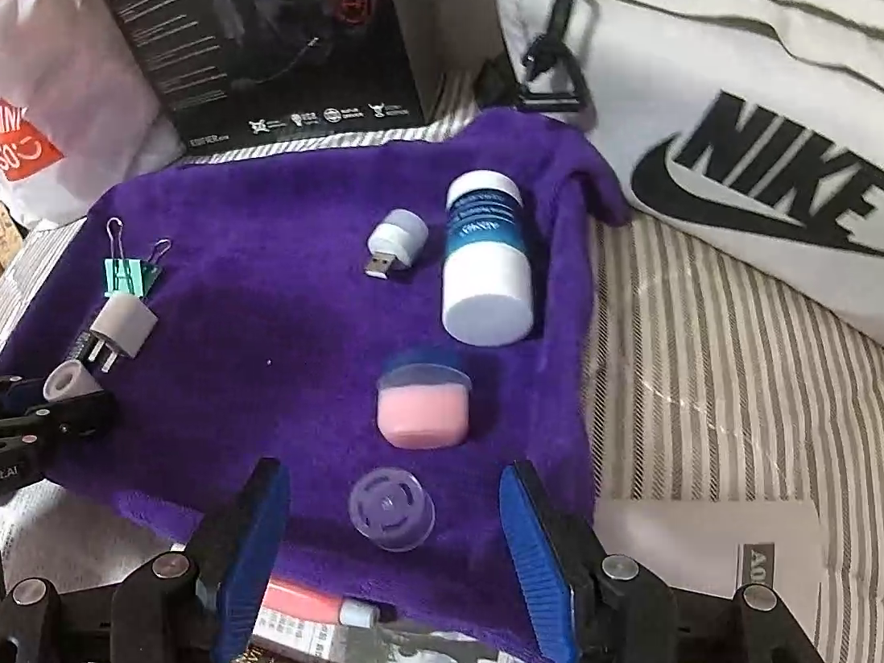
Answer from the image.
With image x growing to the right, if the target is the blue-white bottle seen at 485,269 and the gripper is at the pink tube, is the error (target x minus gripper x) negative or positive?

positive

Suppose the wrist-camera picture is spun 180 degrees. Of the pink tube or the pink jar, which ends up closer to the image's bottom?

the pink jar

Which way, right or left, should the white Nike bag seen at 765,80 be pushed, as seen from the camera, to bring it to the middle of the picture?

left

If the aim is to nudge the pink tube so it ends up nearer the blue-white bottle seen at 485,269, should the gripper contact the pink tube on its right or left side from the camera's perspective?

left

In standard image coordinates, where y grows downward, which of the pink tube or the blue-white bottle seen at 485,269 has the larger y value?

the pink tube

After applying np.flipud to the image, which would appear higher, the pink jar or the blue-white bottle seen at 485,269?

the pink jar

